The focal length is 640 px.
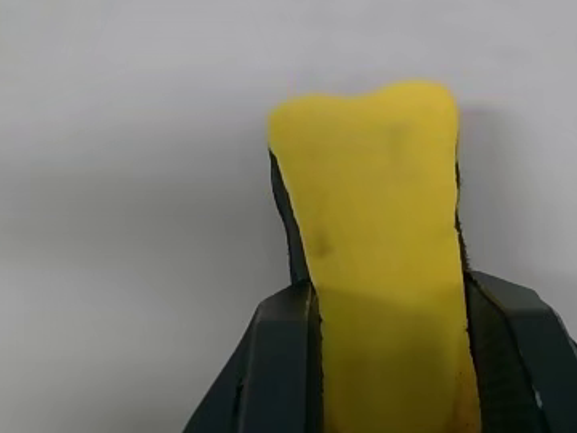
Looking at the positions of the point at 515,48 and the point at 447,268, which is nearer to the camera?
the point at 447,268

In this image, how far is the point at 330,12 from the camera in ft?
0.511

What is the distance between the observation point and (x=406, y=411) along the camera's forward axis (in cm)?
9.0

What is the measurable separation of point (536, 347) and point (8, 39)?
0.146 meters

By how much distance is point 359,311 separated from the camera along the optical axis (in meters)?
0.094

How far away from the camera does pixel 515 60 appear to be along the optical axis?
14.1cm

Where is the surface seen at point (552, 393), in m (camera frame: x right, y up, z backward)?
(0.028, -0.019, -0.065)

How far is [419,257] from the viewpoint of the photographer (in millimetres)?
98

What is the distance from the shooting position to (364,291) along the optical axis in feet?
0.314

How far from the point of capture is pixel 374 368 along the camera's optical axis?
9.2 centimetres

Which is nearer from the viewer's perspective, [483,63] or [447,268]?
[447,268]

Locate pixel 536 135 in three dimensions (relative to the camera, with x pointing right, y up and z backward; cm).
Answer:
(5.2, 1.7, -13.0)

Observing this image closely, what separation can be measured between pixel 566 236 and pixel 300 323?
66 millimetres

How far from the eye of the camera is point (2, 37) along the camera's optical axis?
0.533ft

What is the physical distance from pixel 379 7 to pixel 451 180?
0.069m

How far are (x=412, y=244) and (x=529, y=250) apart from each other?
1.32 inches

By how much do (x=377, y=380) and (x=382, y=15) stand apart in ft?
0.316

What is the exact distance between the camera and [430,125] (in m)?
0.107

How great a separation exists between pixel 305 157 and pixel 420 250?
2.4cm

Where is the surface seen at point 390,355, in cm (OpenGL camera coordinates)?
(1.5, -2.1, -9.2)
